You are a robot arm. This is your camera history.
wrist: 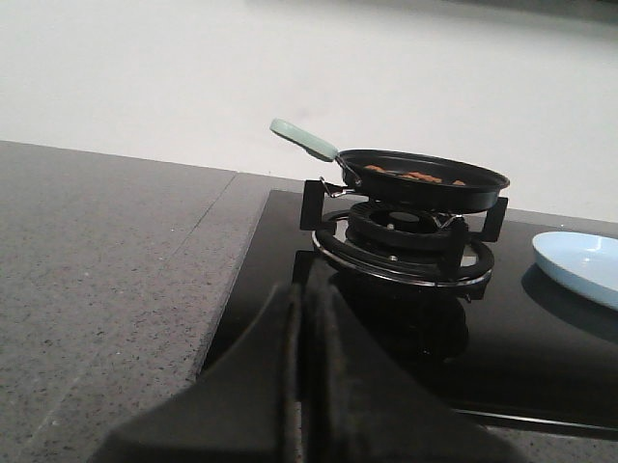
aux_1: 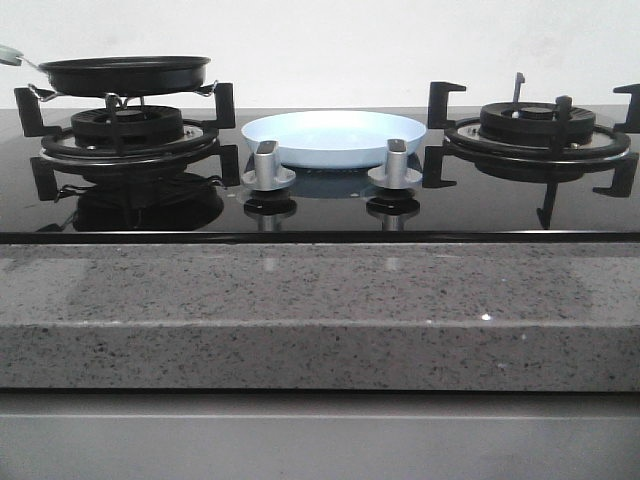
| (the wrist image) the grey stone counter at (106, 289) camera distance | 33.7 cm |
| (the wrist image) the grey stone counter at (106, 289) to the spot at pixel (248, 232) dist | 17.4 cm |
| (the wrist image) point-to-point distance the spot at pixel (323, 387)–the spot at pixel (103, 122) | 72.9 cm |
